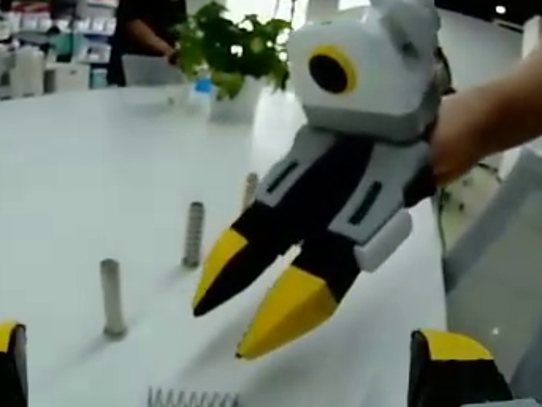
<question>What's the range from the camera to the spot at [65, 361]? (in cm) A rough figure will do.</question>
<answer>approx. 16 cm</answer>
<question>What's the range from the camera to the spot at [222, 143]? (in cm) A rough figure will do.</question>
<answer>approx. 66 cm</answer>
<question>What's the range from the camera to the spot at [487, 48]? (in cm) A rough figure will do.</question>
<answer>approx. 374 cm</answer>
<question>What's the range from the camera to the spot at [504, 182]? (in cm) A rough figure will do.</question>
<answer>approx. 32 cm</answer>
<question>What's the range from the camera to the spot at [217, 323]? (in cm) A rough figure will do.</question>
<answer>approx. 22 cm</answer>
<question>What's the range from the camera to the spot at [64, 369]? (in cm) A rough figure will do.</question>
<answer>approx. 15 cm</answer>
